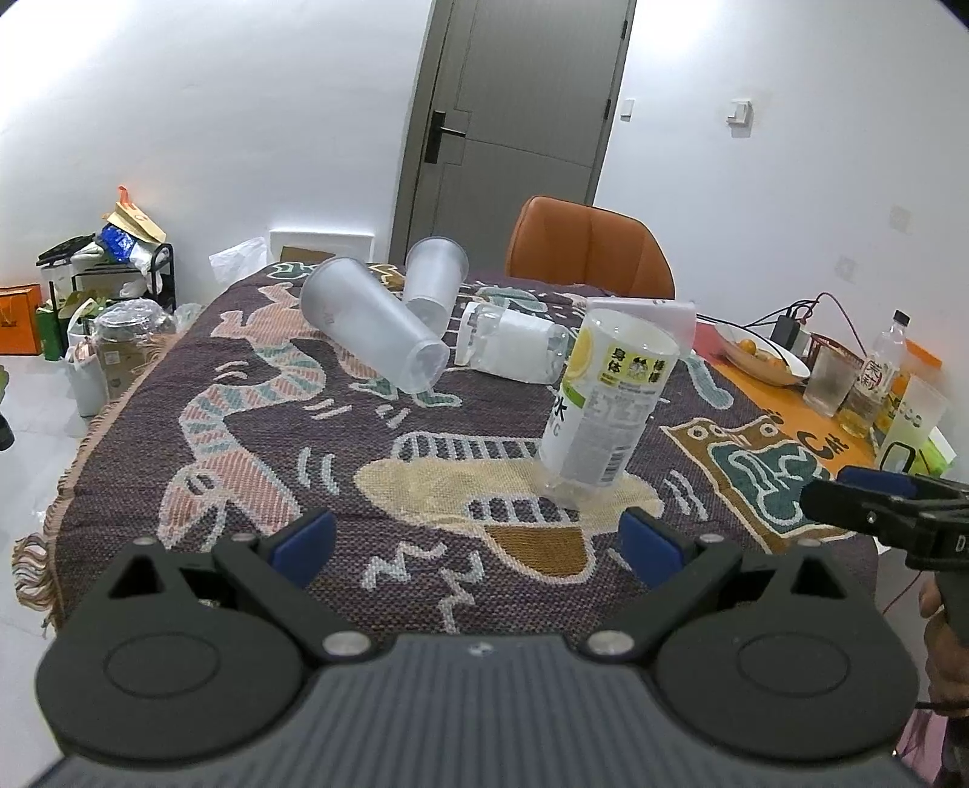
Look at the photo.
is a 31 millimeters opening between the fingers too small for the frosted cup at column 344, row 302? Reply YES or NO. YES
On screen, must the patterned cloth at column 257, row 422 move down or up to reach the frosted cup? up
